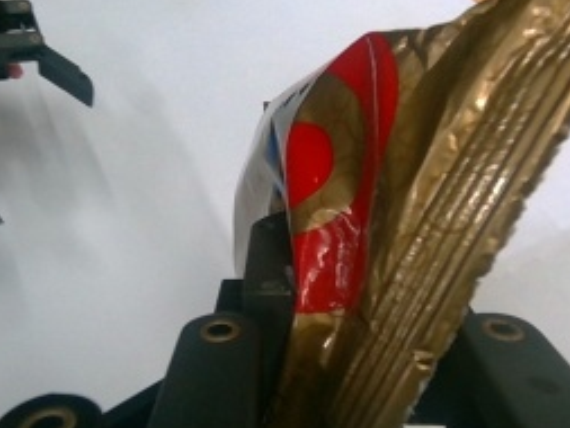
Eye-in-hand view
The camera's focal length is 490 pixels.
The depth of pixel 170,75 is 16.3 inches.
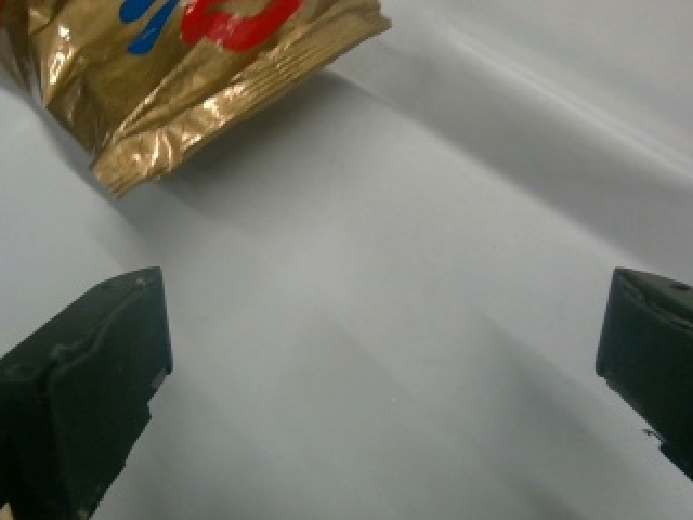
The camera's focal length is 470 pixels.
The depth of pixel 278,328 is 4.9 inches.
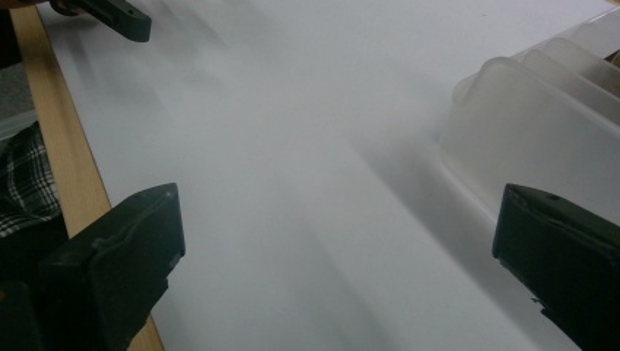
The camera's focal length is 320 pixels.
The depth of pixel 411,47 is 11.2 inches.
